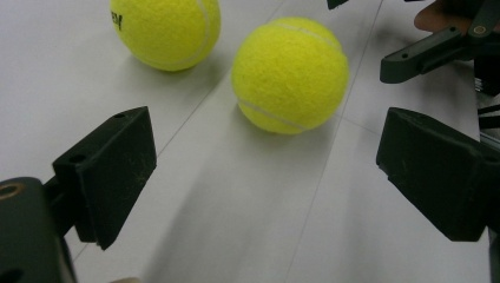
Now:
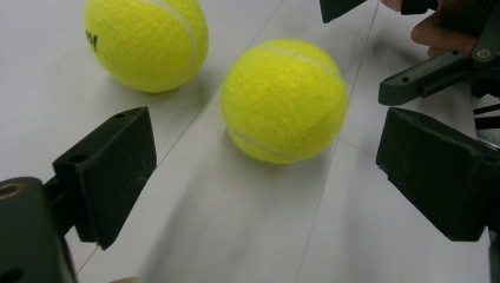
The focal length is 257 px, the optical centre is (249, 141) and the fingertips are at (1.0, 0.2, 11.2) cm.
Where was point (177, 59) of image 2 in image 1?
[192, 37]
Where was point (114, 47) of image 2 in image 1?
[137, 25]
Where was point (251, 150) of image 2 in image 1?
[259, 119]
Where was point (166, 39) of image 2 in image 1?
[183, 18]
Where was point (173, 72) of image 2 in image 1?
[189, 50]
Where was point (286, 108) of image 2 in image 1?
[291, 76]
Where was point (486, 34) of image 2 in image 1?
[482, 11]
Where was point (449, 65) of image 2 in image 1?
[447, 41]
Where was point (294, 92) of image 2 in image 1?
[298, 62]
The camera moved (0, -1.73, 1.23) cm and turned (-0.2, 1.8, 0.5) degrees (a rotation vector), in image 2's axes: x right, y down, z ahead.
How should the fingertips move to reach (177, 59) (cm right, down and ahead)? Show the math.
Match in image 1: (192, 37)
Lens distortion: small
Corrected for the turn = (192, 37) rotated by (0.2, -1.8, -0.5) degrees = (182, 36)
Disparity in y = 36 - 59 = -23 px
Pixels from centre = 36 - 141 = -105 px
Depth = (focal length · move down - pixels from centre · move ahead) / disparity = (257 · (-1.73) - (-105) · 1.23) / (-23) = (-444.61 - (-129.15)) / (-23) = -315.46 / (-23) = 13.7 cm
Right of the camera = (x - centre x) · depth / focal length = (177 - 249) · 13.7 / 257 = -3.8 cm
Down from the camera = (y - centre y) · depth / focal length = (59 - 141) · 13.7 / 257 = -4.4 cm
Offset = (right, down, depth) - fingertips = (-3.8, -4.4, 13.7) - (1.0, 0.2, 11.2) = (-4.8, -4.6, 2.5) cm
Between the fingers? no
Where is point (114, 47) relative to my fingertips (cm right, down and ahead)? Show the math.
Match in image 1: (137, 25)
Lens distortion: small
Corrected for the turn = (137, 25) rotated by (0.2, -1.8, -0.5) degrees = (126, 23)
Disparity in y = 23 - 47 = -24 px
Pixels from centre = 23 - 141 = -118 px
Depth = (focal length · move down - pixels from centre · move ahead) / disparity = (257 · (-1.73) - (-118) · 1.23) / (-24) = (-444.61 - (-145.14)) / (-24) = -299.47 / (-24) = 12.5 cm
Right of the camera = (x - centre x) · depth / focal length = (114 - 249) · 12.5 / 257 = -6.6 cm
Down from the camera = (y - centre y) · depth / focal length = (47 - 141) · 12.5 / 257 = -4.6 cm
Offset = (right, down, depth) - fingertips = (-6.6, -4.6, 12.5) - (1.0, 0.2, 11.2) = (-7.6, -4.8, 1.3) cm
Between the fingers? no
